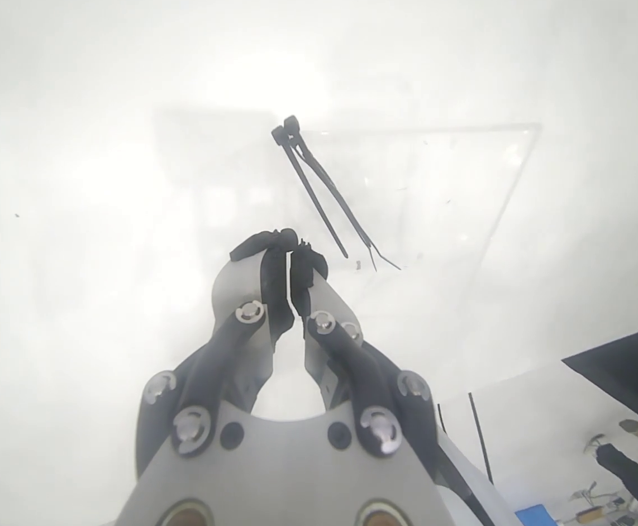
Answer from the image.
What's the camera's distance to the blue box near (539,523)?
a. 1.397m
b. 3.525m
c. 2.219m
c.
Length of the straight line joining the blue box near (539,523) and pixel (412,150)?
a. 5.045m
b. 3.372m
b.
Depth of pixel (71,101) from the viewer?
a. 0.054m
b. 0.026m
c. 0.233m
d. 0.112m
d.
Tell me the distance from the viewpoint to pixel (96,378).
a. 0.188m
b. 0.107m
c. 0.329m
a.
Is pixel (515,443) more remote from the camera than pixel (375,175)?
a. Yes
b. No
a.
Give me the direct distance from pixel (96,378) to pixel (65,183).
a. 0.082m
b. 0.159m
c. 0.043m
b.
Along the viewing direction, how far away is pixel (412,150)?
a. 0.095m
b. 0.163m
b.
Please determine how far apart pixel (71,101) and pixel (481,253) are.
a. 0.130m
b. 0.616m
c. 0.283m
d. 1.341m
c.
